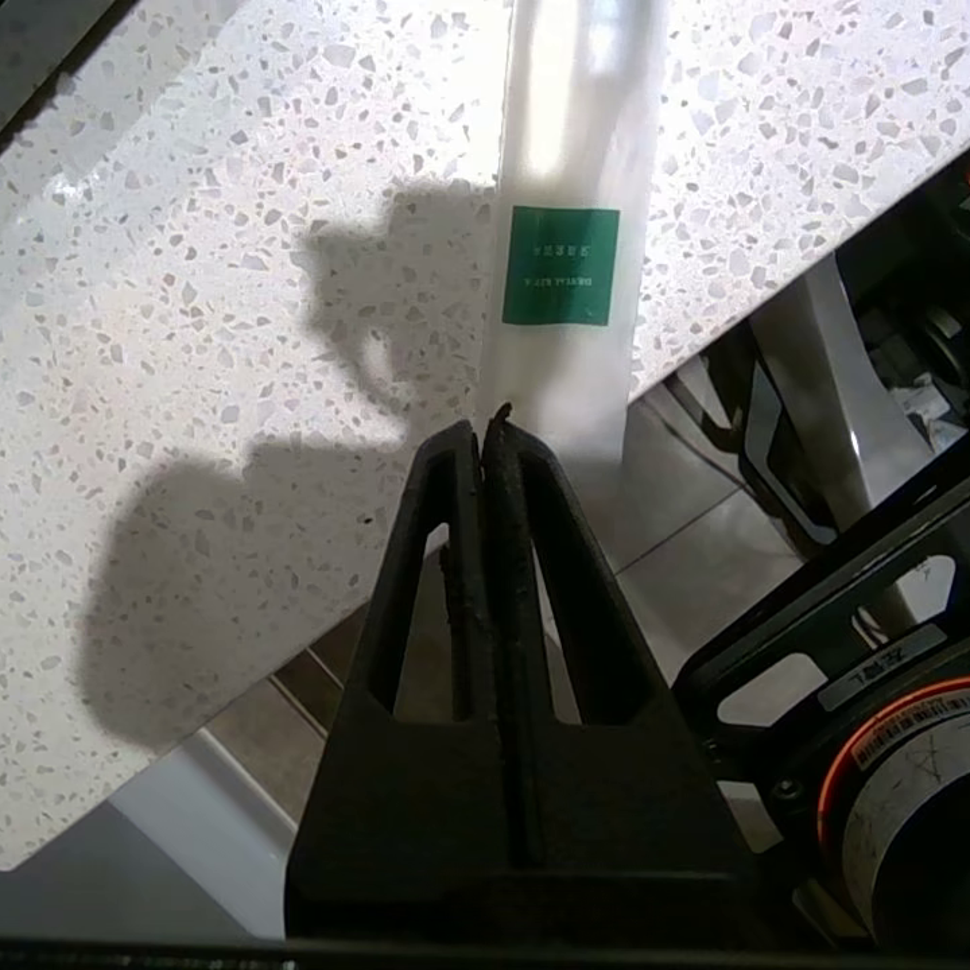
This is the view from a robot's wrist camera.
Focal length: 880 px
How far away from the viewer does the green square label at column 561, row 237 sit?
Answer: 21.0 cm
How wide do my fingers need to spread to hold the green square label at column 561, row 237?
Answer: 2.6 cm
